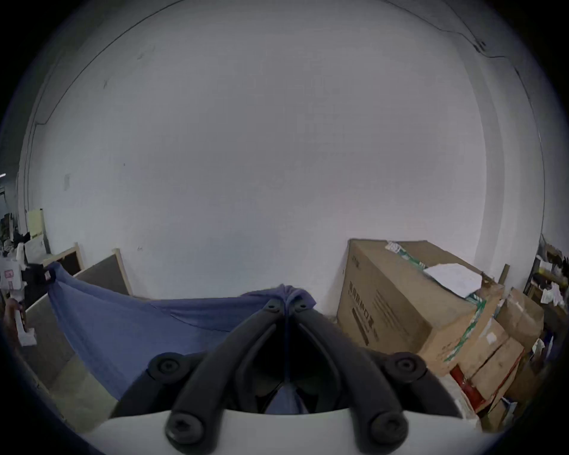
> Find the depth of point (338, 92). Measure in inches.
24.3 in
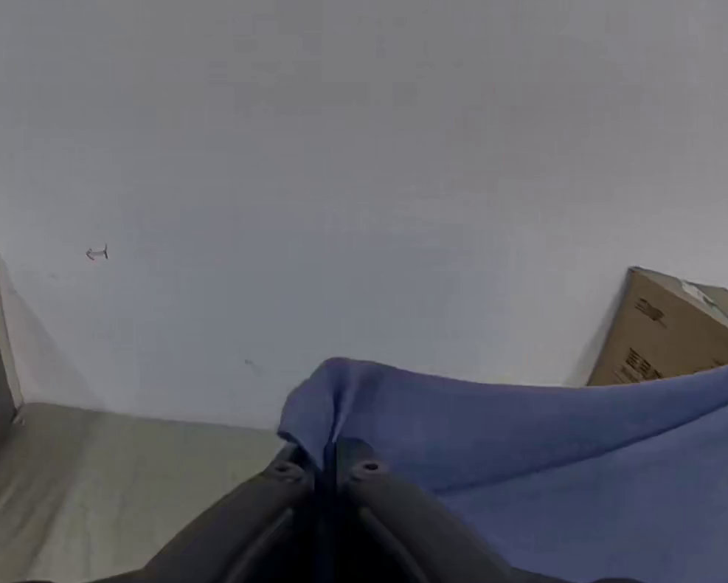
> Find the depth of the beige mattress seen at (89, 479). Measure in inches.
25.6 in
